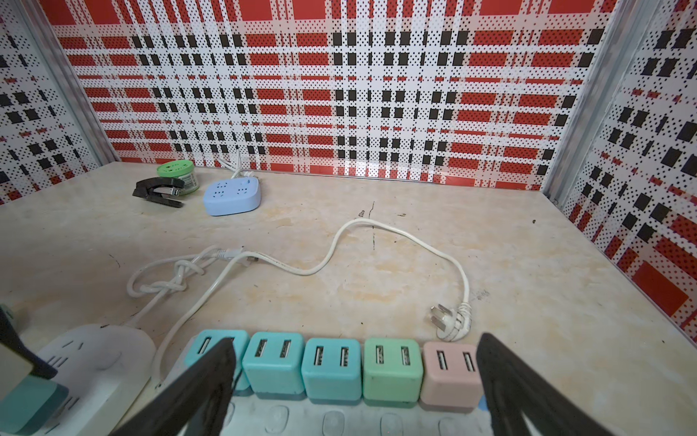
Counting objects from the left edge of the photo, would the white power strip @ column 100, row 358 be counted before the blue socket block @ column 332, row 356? yes
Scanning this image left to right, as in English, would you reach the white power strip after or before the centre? before
